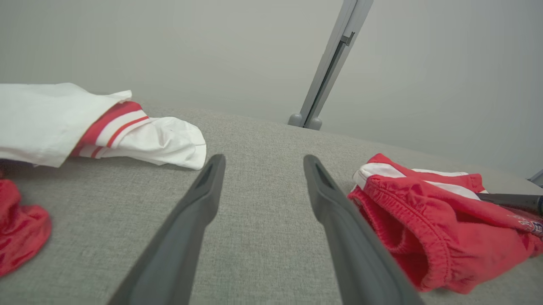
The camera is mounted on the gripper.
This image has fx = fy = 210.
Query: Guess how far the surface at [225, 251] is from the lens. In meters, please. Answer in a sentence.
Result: The surface at [225, 251] has a depth from the camera of 0.166 metres.
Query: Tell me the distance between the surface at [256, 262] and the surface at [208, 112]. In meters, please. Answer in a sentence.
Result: The distance separating the surface at [256, 262] and the surface at [208, 112] is roughly 0.248 metres.
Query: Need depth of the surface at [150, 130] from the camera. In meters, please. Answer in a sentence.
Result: The surface at [150, 130] lies at roughly 0.213 metres from the camera.
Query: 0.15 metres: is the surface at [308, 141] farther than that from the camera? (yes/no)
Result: yes
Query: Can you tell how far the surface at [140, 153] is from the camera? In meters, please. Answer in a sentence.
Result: The distance between the lens and the surface at [140, 153] is 0.197 metres.
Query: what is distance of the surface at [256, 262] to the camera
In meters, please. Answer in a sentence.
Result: From the viewpoint of this photo, the surface at [256, 262] is 0.165 metres away.
